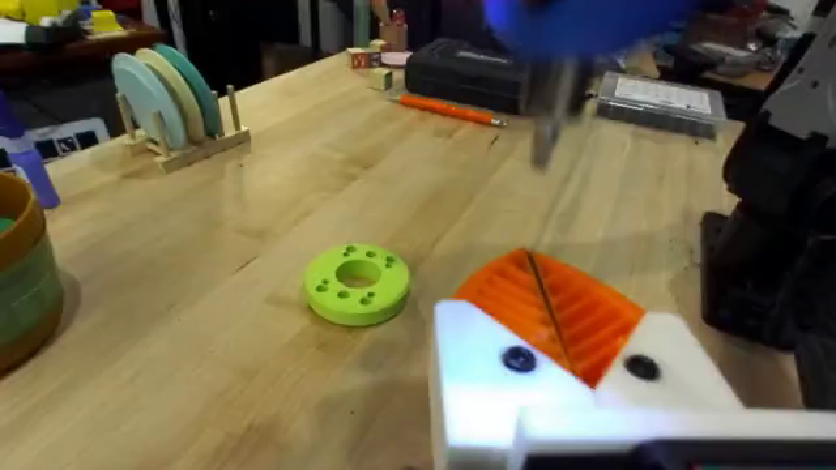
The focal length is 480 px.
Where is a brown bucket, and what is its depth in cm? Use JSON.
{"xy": [20, 273], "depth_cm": 30.8}
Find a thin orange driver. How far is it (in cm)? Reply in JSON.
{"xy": [450, 111], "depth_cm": 75.6}
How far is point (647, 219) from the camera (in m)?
0.548
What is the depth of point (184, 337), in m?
0.361
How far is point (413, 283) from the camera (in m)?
0.427
